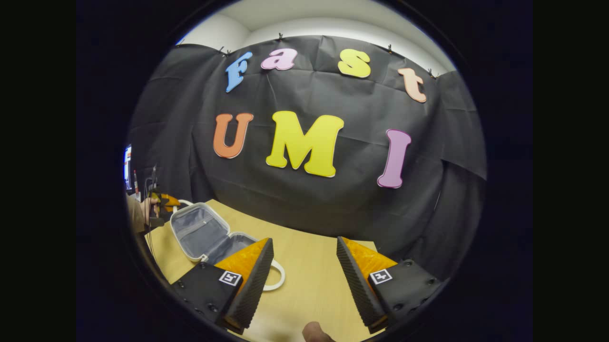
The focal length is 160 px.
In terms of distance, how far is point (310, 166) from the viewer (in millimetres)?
701

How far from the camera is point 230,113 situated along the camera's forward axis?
799mm

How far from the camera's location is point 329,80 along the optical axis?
0.641m

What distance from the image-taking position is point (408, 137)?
0.593m

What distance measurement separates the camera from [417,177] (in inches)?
24.81

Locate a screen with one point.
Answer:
[127,166]

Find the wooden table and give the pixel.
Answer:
[309,266]

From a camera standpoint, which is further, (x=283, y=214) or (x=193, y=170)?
(x=193, y=170)

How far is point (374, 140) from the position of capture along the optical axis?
2.067ft

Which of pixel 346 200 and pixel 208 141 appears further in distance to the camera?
pixel 208 141

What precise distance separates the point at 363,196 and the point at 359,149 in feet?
0.831

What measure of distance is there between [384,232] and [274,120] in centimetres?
91.7

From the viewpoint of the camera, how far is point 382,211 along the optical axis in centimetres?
67.7

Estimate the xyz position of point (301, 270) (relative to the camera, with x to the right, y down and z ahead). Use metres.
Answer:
(-0.018, 0.445, 0.481)

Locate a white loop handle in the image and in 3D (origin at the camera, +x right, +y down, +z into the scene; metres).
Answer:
(281, 280), at (-0.084, 0.424, 0.379)

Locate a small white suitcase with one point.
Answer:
(202, 232)

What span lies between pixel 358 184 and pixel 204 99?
1318 millimetres

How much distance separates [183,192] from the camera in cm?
87.8

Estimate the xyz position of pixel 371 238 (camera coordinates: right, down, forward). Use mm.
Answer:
(374, 421, 713)

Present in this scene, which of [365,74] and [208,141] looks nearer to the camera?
[365,74]

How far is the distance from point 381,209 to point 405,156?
1.090 feet
